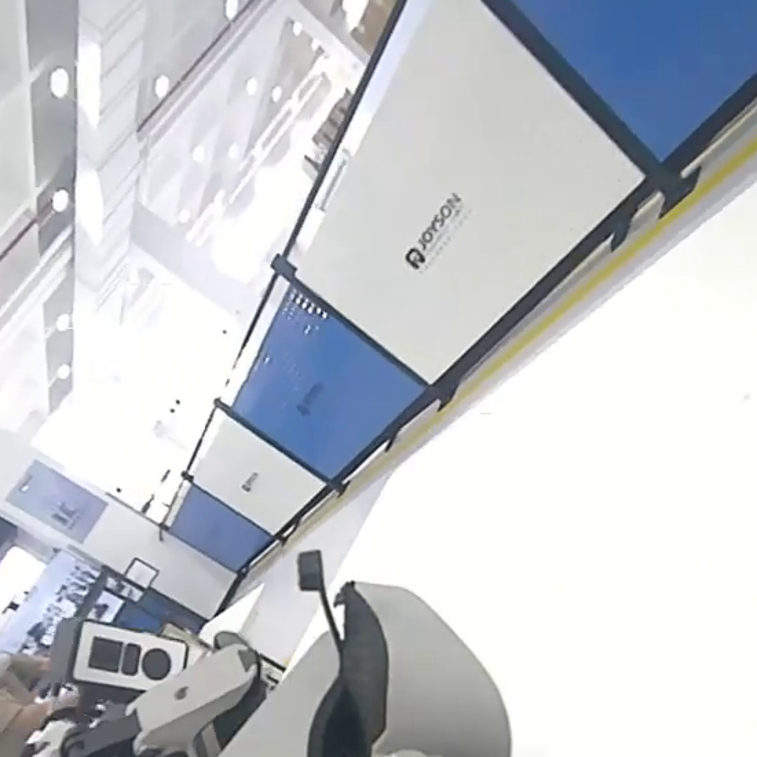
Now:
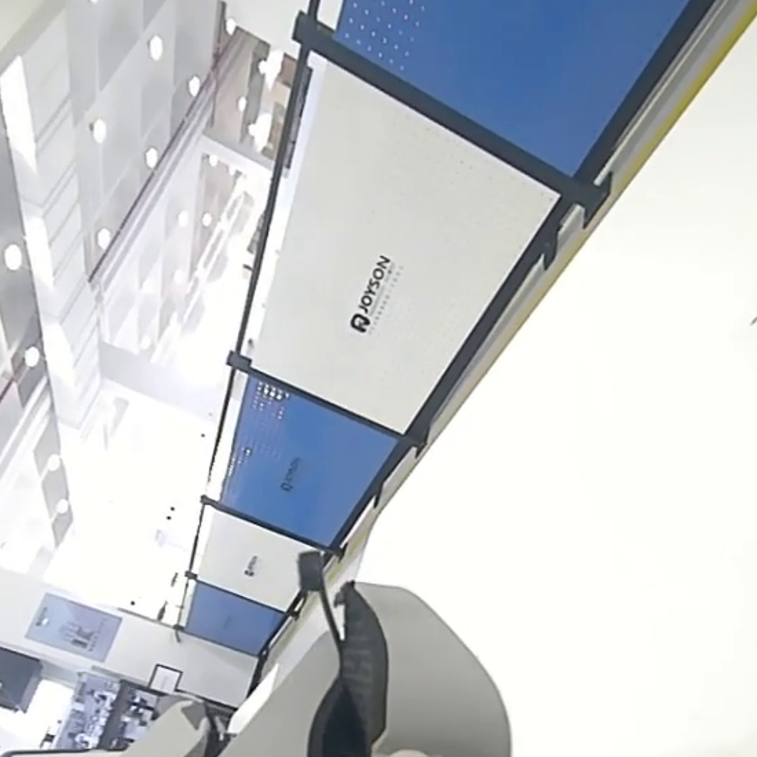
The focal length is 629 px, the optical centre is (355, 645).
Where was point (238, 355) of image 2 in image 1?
[284, 260]
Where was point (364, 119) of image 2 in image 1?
[467, 34]
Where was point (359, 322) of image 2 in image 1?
[415, 257]
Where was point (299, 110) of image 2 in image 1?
[403, 0]
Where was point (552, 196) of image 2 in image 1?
[637, 176]
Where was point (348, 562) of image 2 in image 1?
[349, 501]
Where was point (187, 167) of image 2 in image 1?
[268, 28]
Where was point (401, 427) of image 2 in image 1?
[430, 377]
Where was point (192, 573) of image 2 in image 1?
[188, 474]
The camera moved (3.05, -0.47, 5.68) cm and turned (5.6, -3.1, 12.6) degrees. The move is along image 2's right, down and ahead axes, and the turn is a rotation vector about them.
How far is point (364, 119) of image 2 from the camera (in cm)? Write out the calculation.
Match in image 1: (467, 34)
Lens distortion: too large to triangulate
Estimated depth ≈ 195.5 cm
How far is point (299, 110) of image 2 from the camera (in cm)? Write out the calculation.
Match in image 1: (403, 0)
Lens distortion: too large to triangulate
Estimated depth ≈ 199.5 cm
